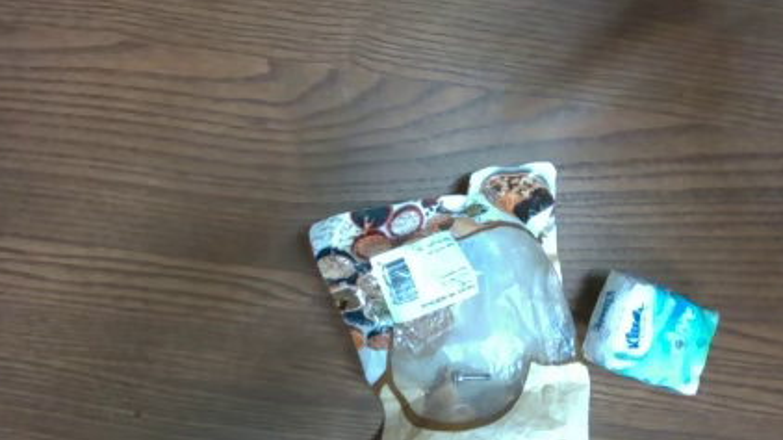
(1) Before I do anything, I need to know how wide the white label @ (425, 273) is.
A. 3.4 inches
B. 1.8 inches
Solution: B
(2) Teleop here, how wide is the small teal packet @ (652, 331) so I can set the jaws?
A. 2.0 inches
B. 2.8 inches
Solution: B
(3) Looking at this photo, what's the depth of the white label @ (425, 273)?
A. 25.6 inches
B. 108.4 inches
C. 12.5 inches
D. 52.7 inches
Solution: C
